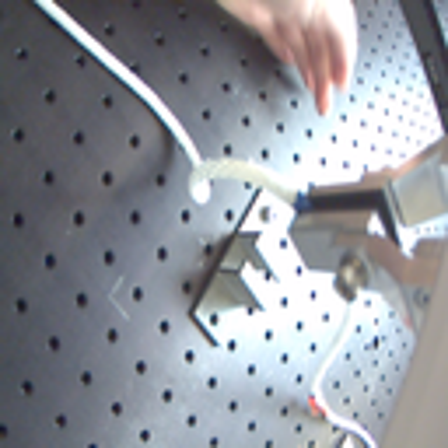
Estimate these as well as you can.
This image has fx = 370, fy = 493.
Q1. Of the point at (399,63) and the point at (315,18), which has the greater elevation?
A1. The point at (315,18).

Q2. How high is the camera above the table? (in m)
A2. 0.208 metres.

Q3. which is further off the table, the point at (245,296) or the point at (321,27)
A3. The point at (321,27).

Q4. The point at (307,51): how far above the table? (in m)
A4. 0.033 metres.

